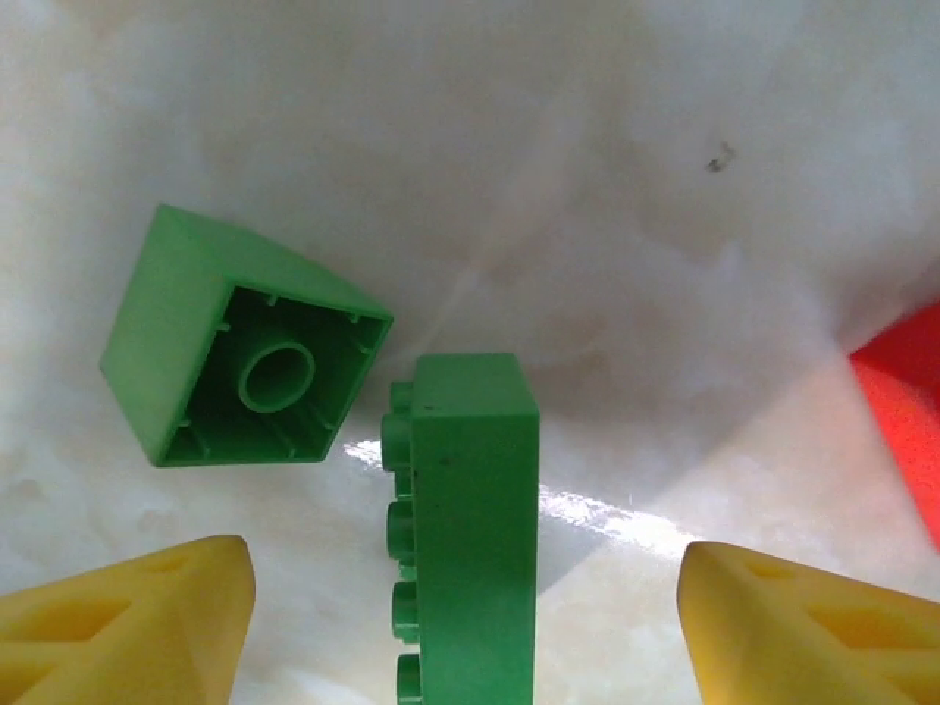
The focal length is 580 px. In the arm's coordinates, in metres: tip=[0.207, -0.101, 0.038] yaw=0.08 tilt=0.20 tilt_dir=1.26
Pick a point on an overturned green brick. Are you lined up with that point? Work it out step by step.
Overturned green brick: pixel (243, 345)
Spot straight below the gripper: (465, 568)
Offset right in the picture ≈ -0.033 m
Offset up in the picture ≈ 0.036 m
Picture right, in the arm's axes = (cos(yaw), sin(yaw)) = (cos(0.08), sin(0.08)) = (0.997, 0.080)
Picture up, in the arm's axes = (-sin(yaw), cos(yaw)) = (-0.080, 0.997)
Move = offset right · picture right + offset up · picture up = -0.033 · (0.997, 0.080) + 0.036 · (-0.080, 0.997) = (-0.036, 0.033) m
Target = tip + move = (0.207, -0.101) + (-0.036, 0.033) = (0.171, -0.068) m
Length of the move = √((-0.036)² + 0.033²) = 0.049 m
Lined up (within 0.02 m)? 0.049 ≥ 0.02, so no
